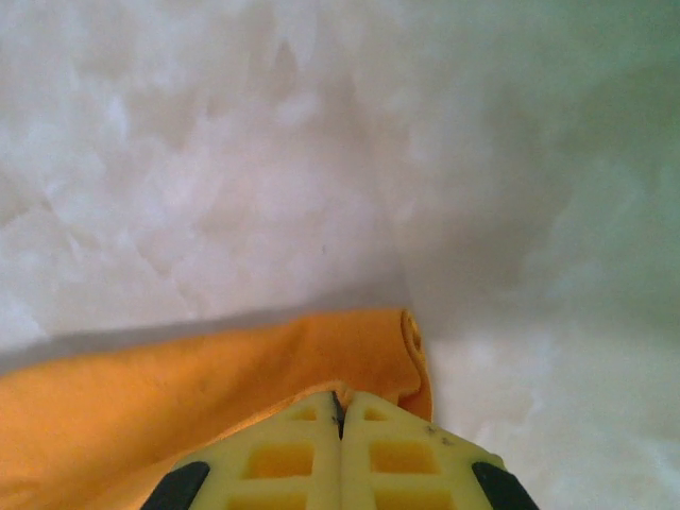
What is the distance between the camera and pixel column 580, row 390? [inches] Roughly 4.9 inches.
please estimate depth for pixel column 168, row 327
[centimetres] Roughly 16.3 centimetres.
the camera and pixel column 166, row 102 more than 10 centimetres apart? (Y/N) Y.
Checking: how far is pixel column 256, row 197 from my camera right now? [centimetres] Roughly 15.4 centimetres.
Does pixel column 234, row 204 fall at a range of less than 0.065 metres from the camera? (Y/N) N.
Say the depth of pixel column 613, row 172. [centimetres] Roughly 12.3 centimetres.
